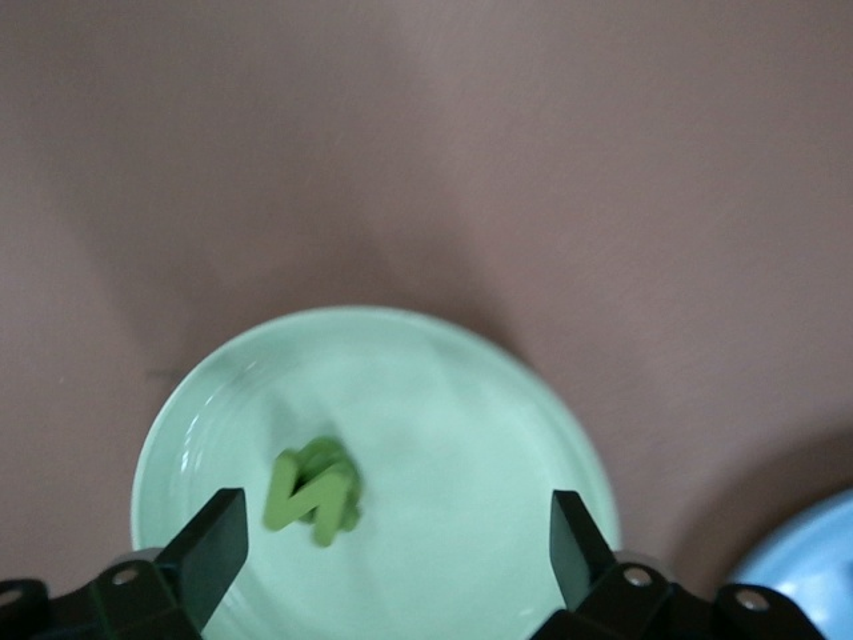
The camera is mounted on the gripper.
[INFO] measured fingertip distance to the pale green matte plate seen at (463,446): 2.4 inches.
